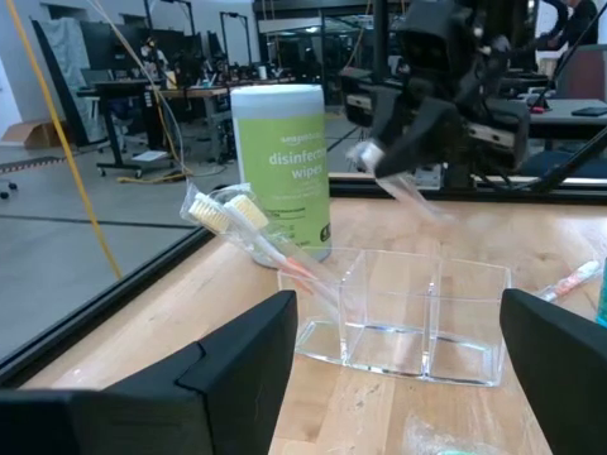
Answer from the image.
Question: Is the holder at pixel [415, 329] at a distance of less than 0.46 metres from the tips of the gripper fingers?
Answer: Yes

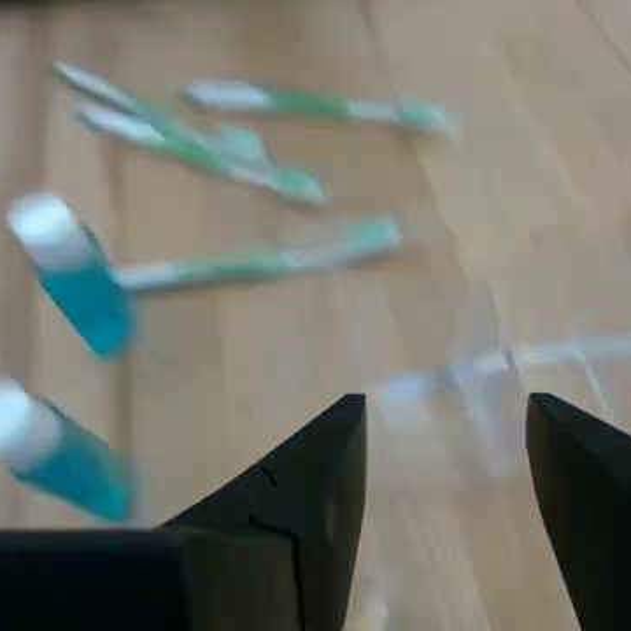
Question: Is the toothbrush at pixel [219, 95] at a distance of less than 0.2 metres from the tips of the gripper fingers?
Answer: No

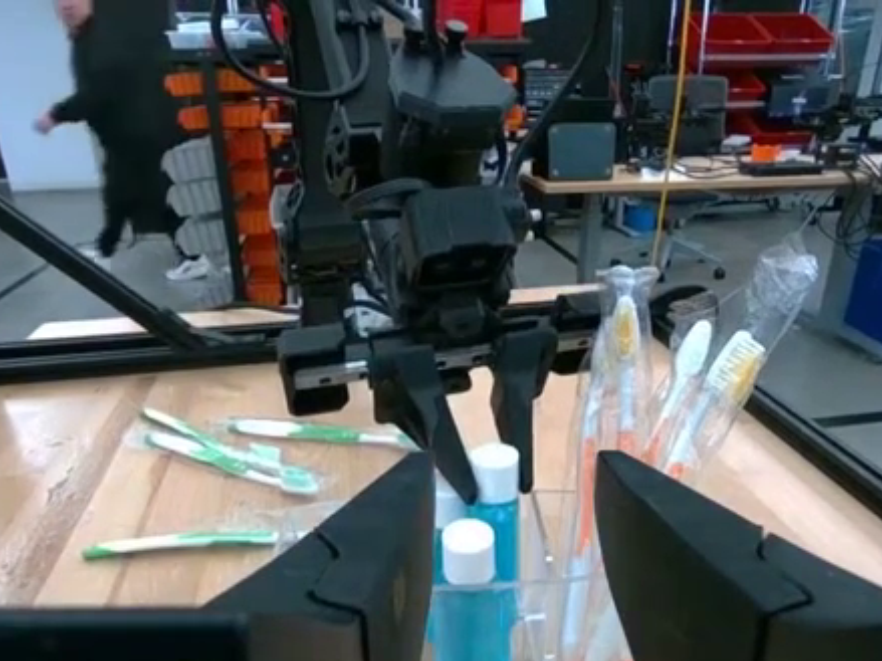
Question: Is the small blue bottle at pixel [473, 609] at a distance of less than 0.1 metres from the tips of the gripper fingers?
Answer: No

